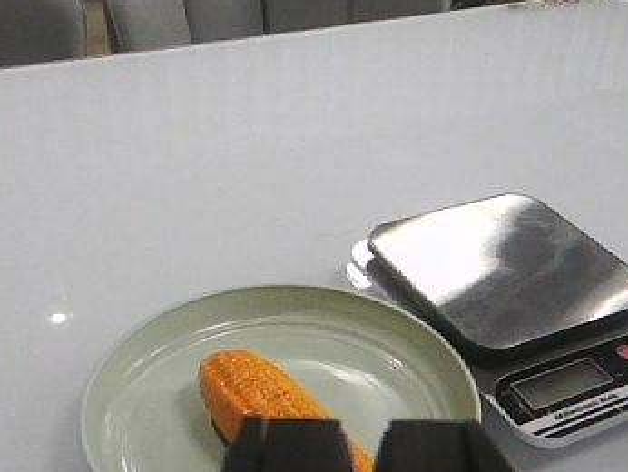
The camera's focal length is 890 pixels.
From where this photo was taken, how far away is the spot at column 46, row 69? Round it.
89 cm
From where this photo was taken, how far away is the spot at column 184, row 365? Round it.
49 cm
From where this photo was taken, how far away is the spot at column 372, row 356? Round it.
51 cm
